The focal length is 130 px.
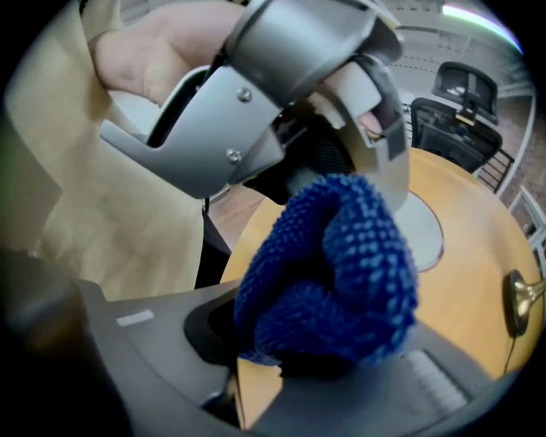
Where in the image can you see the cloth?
(341, 257)

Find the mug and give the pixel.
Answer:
(418, 231)

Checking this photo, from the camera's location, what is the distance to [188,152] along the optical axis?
0.04 m
